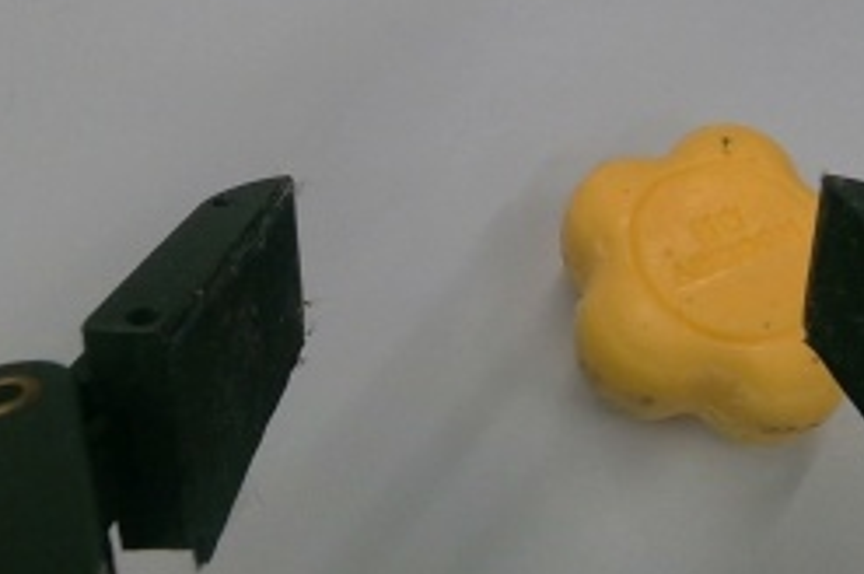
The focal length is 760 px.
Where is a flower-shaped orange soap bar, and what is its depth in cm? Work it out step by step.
Position in the image: (694, 278)
Edge pixels: (680, 144), (715, 429)
Apparent size = sqrt((715 - 680)^2 + (429 - 144)^2) = 287 px
True size: about 5.7 cm
Depth = focal length * true size / apparent size = 760 * 5.7 / 287 = 15.1 cm
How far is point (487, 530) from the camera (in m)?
0.15
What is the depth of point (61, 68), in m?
0.22
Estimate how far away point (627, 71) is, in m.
0.21
